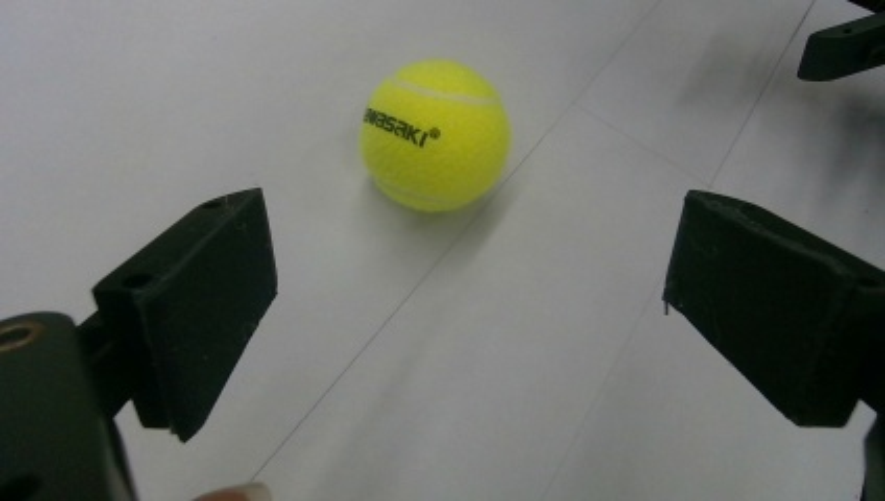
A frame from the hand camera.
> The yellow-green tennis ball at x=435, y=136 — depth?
17.5 centimetres.
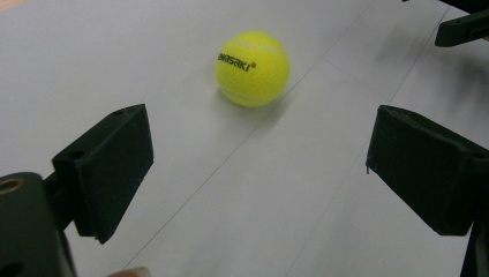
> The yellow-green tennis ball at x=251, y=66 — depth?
19.9 centimetres.
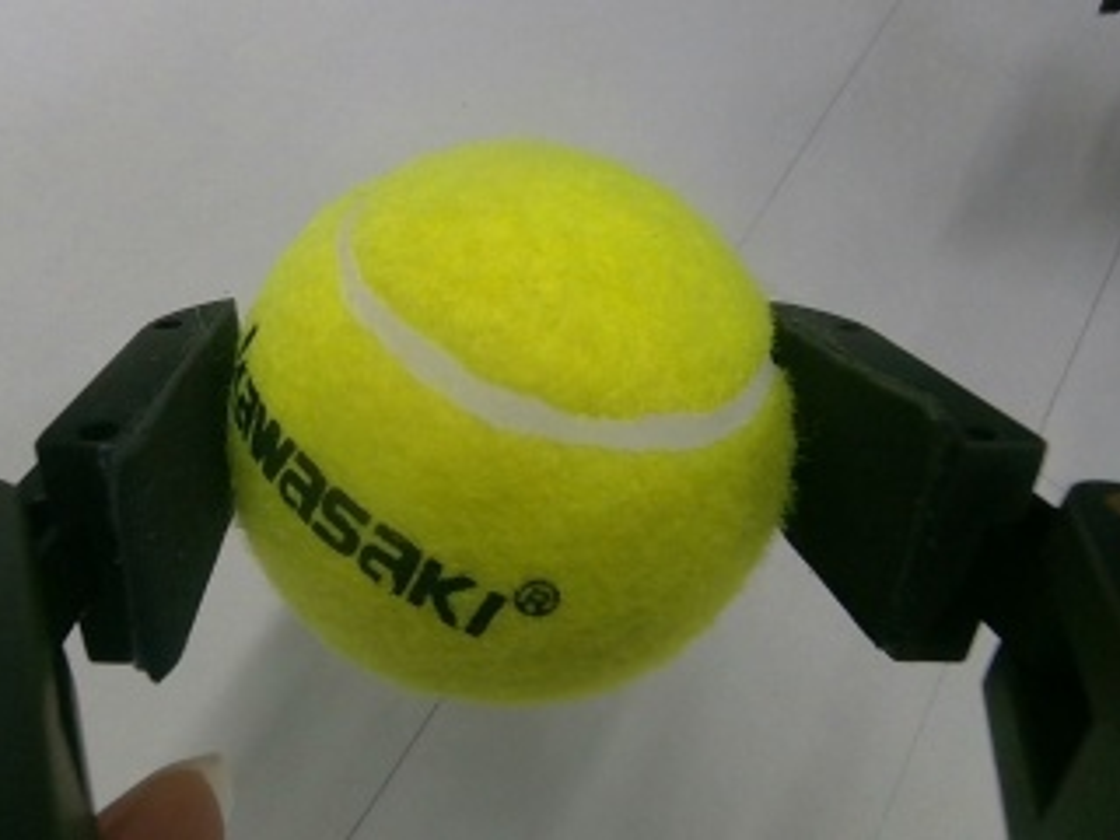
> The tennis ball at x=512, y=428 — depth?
7.8 centimetres.
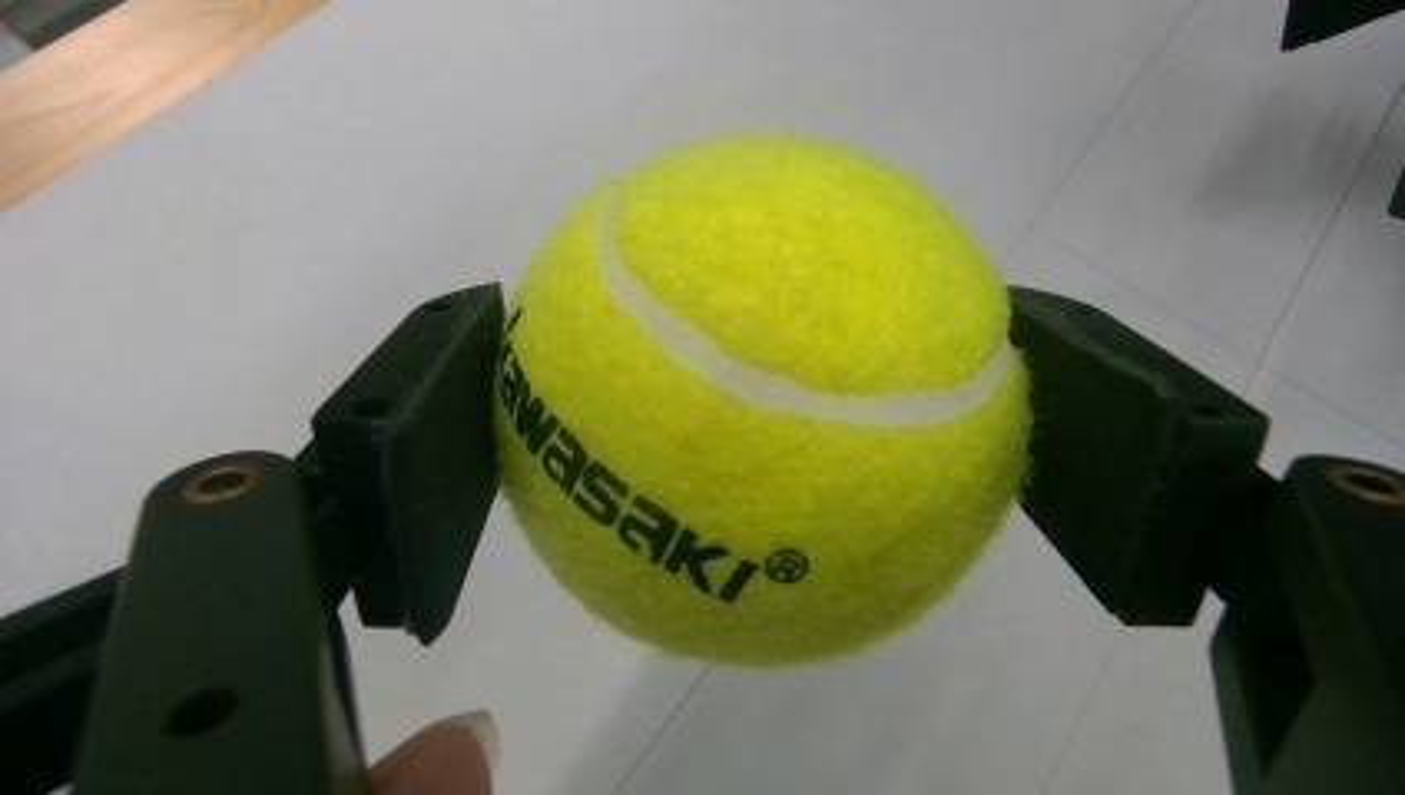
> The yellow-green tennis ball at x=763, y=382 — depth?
7.9 centimetres.
